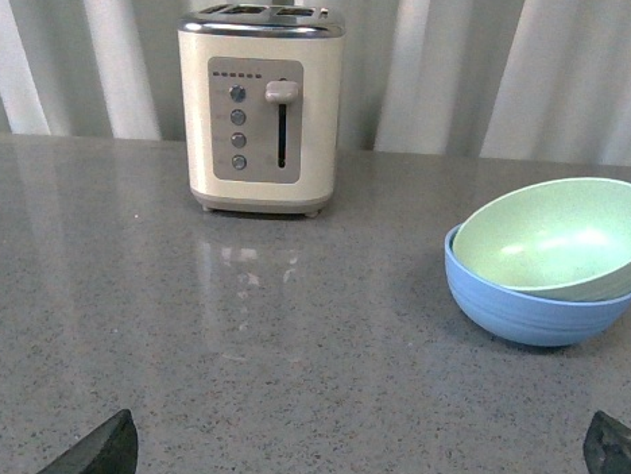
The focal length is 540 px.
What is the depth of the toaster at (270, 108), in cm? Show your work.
Real size ≈ 14.4 cm
Opposite edges: (184, 106), (337, 111)
Apparent size = sqrt((337 - 184)^2 + (111 - 106)^2) = 153 px
Distance = focal length * real size / apparent size = 540 * 14.4 / 153 = 50.8 cm
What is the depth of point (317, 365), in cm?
35.9
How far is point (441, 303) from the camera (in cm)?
42.9
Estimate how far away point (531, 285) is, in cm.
42.8
